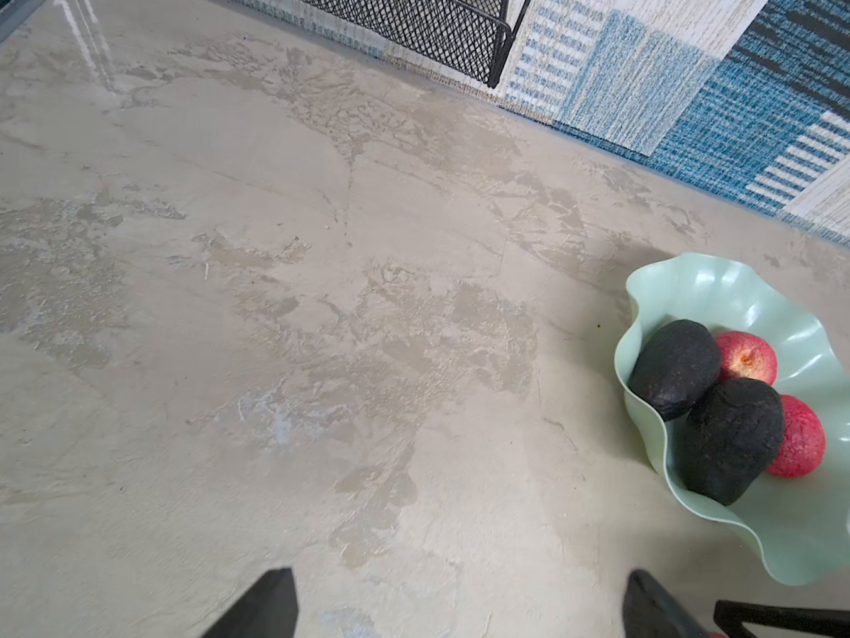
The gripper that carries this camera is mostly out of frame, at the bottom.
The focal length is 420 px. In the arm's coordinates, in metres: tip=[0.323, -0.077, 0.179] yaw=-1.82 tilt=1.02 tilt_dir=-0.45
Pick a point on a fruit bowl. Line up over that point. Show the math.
Fruit bowl: at (788, 517)
Where the gripper would land: (361, 610)
Error right in the picture ~ 0.311 m
Error up in the picture ~ 0.054 m
Picture right, in the arm's axes = (cos(yaw), sin(yaw)) = (cos(-1.82), sin(-1.82)) = (-0.247, -0.969)
Picture up, in the arm's axes = (-sin(yaw), cos(yaw)) = (0.969, -0.247)
Move = error right * picture right + error up * picture up = 0.311 * (-0.247, -0.969) + 0.054 * (0.969, -0.247) = (-0.024, -0.315) m
Goal = tip + move = (0.323, -0.077) + (-0.024, -0.315) = (0.299, -0.392) m
Length of the move = sqrt((-0.024)**2 + (-0.315)**2) = 0.316 m
Already lined up (within 0.02 m)? 0.316 >= 0.02, so no
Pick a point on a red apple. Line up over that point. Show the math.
Red apple: at (800, 457)
Where the gripper would land: (361, 610)
Error right in the picture ~ 0.295 m
Error up in the picture ~ 0.085 m
Picture right, in the arm's axes = (cos(yaw), sin(yaw)) = (cos(-1.82), sin(-1.82)) = (-0.247, -0.969)
Picture up, in the arm's axes = (-sin(yaw), cos(yaw)) = (0.969, -0.247)
Move = error right * picture right + error up * picture up = 0.295 * (-0.247, -0.969) + 0.085 * (0.969, -0.247) = (0.010, -0.307) m
Goal = tip + move = (0.323, -0.077) + (0.010, -0.307) = (0.333, -0.384) m
Length of the move = sqrt(0.010**2 + (-0.307)**2) = 0.307 m
Already lined up (within 0.02 m)? 0.307 >= 0.02, so no
